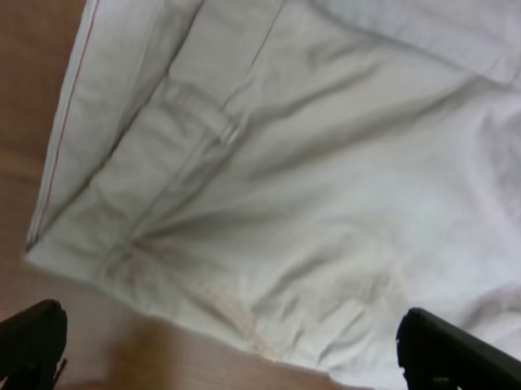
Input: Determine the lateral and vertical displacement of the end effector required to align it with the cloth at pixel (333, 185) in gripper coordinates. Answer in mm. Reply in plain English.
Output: To center the cloth at pixel (333, 185) on the tool axis, the gripper moves 69 mm to the right and 29 mm down.
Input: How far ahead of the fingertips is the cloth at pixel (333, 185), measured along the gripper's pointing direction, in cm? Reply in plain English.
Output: Along the tool axis, the cloth at pixel (333, 185) sits beyond the tool tip by 15.2 cm.
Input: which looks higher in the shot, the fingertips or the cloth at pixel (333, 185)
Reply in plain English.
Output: The cloth at pixel (333, 185) is higher in the shot.
